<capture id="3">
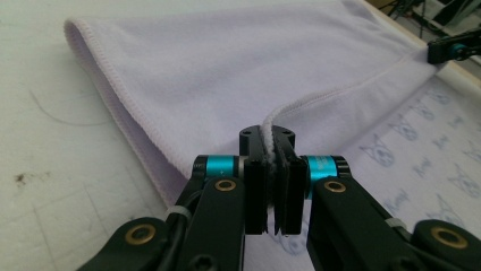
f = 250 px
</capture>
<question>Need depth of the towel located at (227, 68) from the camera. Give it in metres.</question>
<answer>0.194 m</answer>
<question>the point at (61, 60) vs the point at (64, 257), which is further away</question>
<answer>the point at (61, 60)</answer>
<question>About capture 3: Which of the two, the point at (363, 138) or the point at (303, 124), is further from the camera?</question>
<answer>the point at (363, 138)</answer>
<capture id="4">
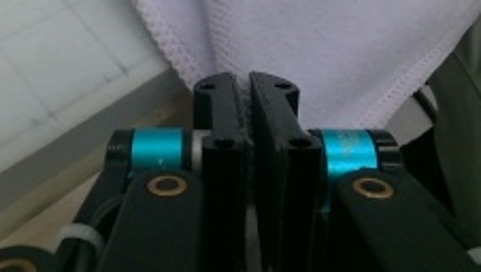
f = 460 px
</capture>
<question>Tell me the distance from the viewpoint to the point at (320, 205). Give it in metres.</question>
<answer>0.080 m</answer>
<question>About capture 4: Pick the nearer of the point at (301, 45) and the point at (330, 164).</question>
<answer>the point at (330, 164)</answer>
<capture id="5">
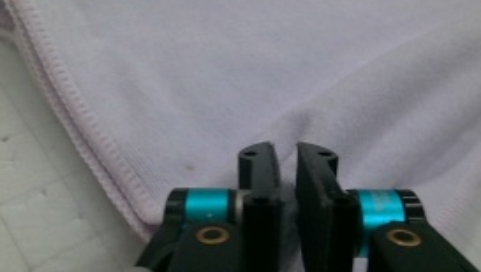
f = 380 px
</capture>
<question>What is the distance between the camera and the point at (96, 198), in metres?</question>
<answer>0.119 m</answer>
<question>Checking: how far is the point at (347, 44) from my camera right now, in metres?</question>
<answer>0.222 m</answer>
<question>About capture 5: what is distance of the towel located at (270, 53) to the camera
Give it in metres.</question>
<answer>0.195 m</answer>
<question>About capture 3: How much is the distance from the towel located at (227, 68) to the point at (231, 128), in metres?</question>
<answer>0.059 m</answer>
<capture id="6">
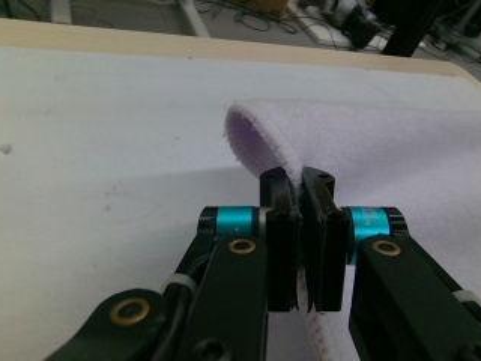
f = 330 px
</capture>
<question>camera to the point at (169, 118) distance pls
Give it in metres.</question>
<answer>0.212 m</answer>
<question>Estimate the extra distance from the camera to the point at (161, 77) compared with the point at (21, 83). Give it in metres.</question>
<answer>0.041 m</answer>
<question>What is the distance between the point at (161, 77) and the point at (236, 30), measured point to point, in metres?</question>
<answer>1.749 m</answer>
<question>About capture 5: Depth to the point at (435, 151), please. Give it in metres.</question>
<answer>0.179 m</answer>
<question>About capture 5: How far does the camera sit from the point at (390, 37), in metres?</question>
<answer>0.243 m</answer>
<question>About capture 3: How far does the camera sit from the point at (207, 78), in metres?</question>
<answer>0.180 m</answer>
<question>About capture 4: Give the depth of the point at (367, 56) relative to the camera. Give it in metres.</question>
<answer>0.135 m</answer>
